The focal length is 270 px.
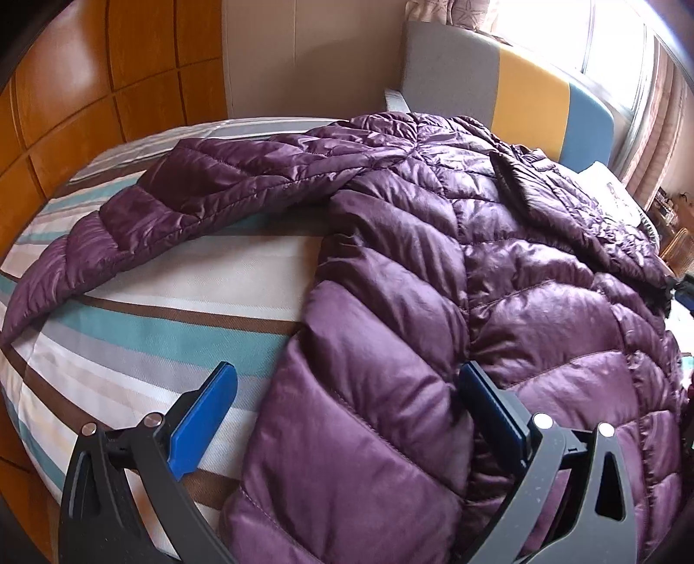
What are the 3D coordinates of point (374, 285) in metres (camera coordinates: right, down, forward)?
(0.014, -0.002, 0.121)

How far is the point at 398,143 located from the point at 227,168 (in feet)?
0.53

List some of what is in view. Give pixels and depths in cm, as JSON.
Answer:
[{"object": "striped bed cover", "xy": [143, 330], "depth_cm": 13.1}]

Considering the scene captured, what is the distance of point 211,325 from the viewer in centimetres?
13.7

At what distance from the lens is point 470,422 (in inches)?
3.60

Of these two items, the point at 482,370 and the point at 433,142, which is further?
the point at 433,142

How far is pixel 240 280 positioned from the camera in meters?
0.16

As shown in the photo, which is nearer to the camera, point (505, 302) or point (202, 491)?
point (202, 491)

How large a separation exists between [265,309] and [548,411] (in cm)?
15.2

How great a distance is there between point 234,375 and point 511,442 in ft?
0.37

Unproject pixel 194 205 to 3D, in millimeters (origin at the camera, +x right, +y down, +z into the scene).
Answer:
(-106, -60, 162)

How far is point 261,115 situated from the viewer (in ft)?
3.96

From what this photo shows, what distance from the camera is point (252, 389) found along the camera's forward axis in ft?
0.38

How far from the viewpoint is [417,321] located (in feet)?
0.37

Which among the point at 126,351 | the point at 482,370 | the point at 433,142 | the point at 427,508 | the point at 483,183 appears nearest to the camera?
the point at 427,508

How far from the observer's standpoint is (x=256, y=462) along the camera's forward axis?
0.247 feet

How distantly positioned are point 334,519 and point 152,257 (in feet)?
0.62

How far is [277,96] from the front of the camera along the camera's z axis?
3.645ft
